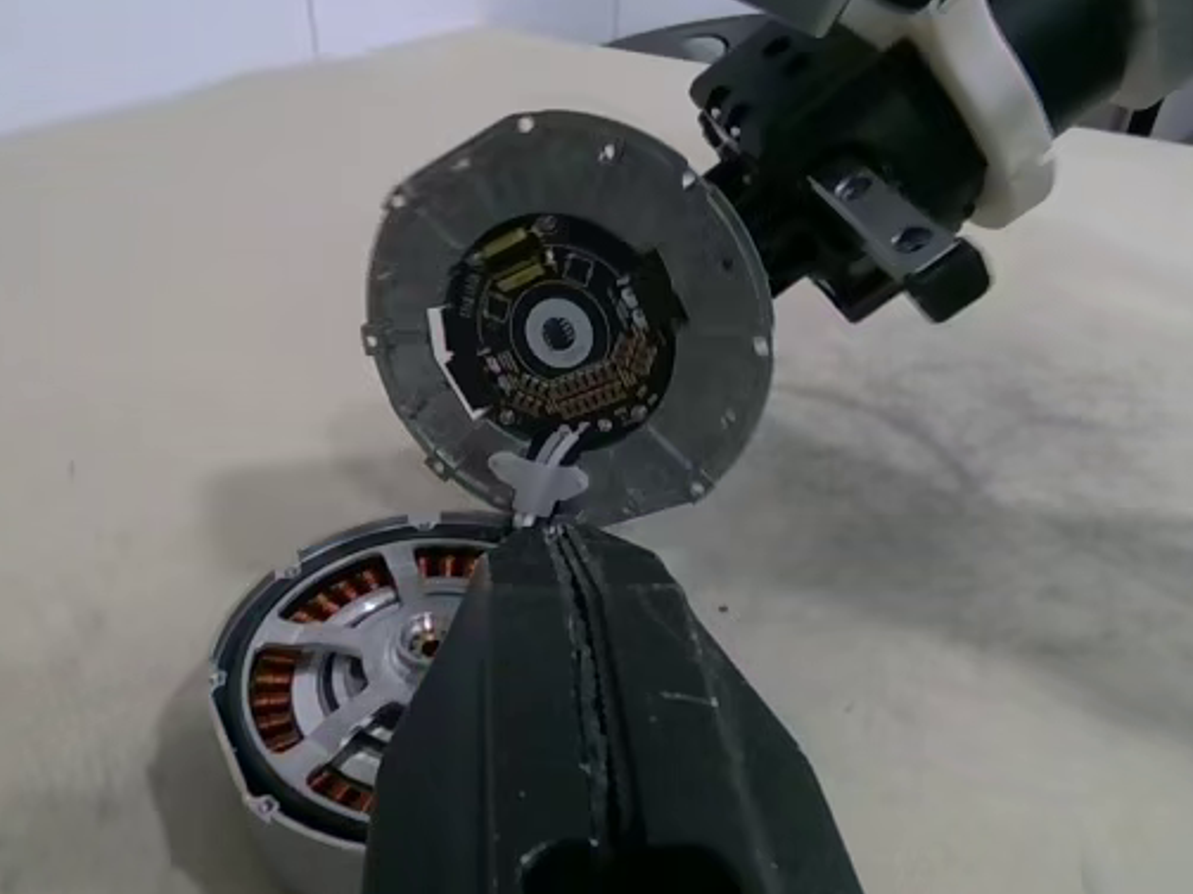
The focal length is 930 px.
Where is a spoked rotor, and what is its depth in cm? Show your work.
Location: (385, 665)
Edge pixels: (259, 843), (389, 517)
Apparent size = √((389 - 259)² + (843 - 517)²) = 351 px
Physical size ≈ 6.9 cm
Distance from the camera = focal length · physical size / apparent size = 930 · 6.9 / 351 = 18.3 cm
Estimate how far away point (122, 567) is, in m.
0.243
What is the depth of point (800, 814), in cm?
6.1
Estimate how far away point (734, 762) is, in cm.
6.3
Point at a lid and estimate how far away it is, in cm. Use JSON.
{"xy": [568, 342], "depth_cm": 18.2}
